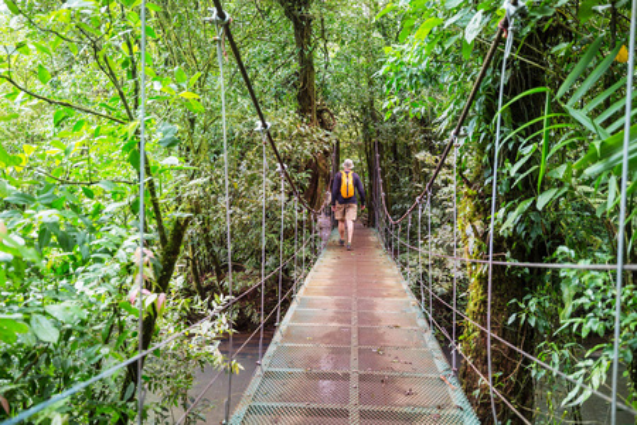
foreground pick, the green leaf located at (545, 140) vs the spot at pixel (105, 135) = The green leaf located at (545, 140)
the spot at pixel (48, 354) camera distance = 8.8 feet
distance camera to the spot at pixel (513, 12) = 9.4 feet
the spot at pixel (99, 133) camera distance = 10.8 feet
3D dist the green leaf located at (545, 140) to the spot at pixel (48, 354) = 8.6 feet
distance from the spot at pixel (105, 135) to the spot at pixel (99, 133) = 0.2 feet
